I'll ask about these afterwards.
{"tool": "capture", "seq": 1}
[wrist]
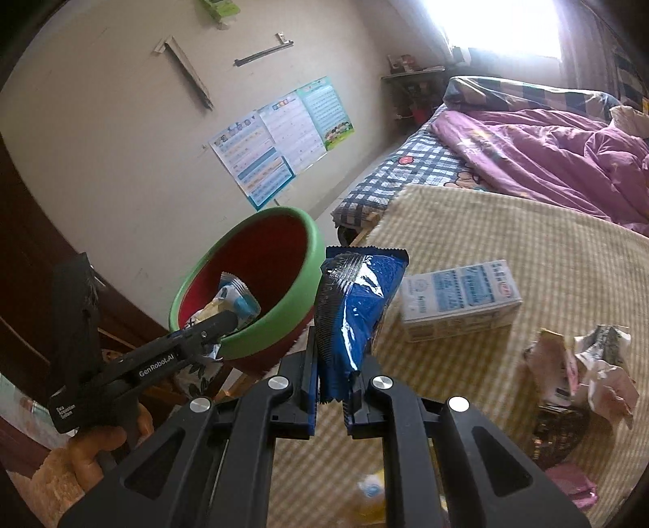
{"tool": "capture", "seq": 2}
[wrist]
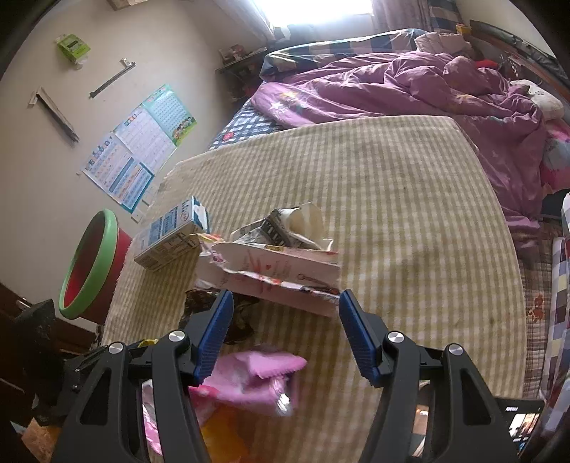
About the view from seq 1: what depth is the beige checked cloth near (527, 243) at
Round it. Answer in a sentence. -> The z-distance from the camera to the beige checked cloth near (527, 243) is 9 inches.
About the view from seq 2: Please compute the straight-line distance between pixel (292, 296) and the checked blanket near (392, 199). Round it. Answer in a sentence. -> A string stretched from pixel (292, 296) to the checked blanket near (392, 199) would measure 5 inches.
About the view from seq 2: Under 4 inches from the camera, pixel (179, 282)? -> No.
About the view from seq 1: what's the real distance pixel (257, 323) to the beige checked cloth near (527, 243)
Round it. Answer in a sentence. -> A string stretched from pixel (257, 323) to the beige checked cloth near (527, 243) would measure 12 inches.
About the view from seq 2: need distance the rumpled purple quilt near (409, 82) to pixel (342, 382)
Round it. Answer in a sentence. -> Between the rumpled purple quilt near (409, 82) and pixel (342, 382), the distance is 41 inches.
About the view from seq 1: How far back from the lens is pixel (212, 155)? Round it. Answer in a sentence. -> The z-distance from the camera to pixel (212, 155) is 49 inches.
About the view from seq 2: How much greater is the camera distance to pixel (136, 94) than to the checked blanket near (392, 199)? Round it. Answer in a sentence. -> The extra depth of pixel (136, 94) over the checked blanket near (392, 199) is 39 inches.
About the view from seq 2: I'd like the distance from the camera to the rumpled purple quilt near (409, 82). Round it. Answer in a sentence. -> The depth at the rumpled purple quilt near (409, 82) is 25 inches.
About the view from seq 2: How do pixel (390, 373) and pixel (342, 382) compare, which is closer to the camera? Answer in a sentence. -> For pixel (390, 373) versus pixel (342, 382), closer to the camera is pixel (390, 373).
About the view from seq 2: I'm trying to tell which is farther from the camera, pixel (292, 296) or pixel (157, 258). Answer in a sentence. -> Of pixel (292, 296) and pixel (157, 258), the camera is farther from pixel (157, 258).
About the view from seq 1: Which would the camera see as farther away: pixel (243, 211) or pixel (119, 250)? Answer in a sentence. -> Measured from the camera, the farther of pixel (243, 211) and pixel (119, 250) is pixel (243, 211).
